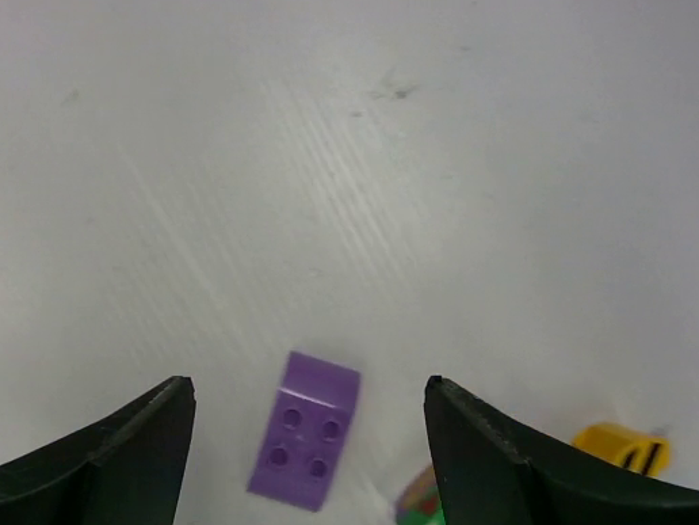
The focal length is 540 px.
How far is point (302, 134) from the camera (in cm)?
22.7
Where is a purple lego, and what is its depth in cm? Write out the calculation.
Location: (316, 400)
Edges: (284, 501), (328, 362)
Size in pixels = √((328 - 284)² + (501 - 362)²) = 146 px
Physical size ≈ 5.7 cm
Depth = focal length · physical size / size in pixels = 540 · 5.7 / 146 = 21.1 cm
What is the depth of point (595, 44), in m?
0.232
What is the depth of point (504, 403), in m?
0.231
